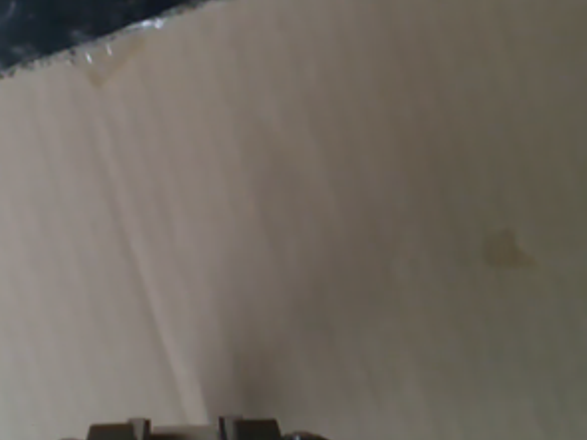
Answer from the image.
Can you tell how far the surface at [359, 433] is from the camera (centimeters)? Round it. Answer: Judging by eye, the surface at [359, 433] is 30 cm from the camera.
If you measured straight from the surface at [156, 387] to the surface at [201, 339] with a ruler, what would you get (centimeters)? Round it. Answer: distance from the surface at [156, 387] to the surface at [201, 339] is roughly 2 cm
Report the depth value at the surface at [377, 188]. Measure in centimeters. Round it. Answer: The surface at [377, 188] appears at a camera distance of 29 cm.
The surface at [331, 126] — depth (centimeters)? Round it. Answer: The depth of the surface at [331, 126] is 29 cm.
Distance from camera to the surface at [201, 339]: does it exceed 20 cm? Answer: Yep
does the surface at [156, 387] sit further than 60 cm away from the lens Answer: Nope
From the surface at [377, 188], how far is the surface at [359, 433] (centimeters)? Round it. Answer: The distance of the surface at [377, 188] from the surface at [359, 433] is about 8 cm.
How far away does the surface at [195, 102] sit from the point where this was shot (centimeters)? Round it. Answer: Seen from the camera, the surface at [195, 102] lies at a depth of 28 cm.
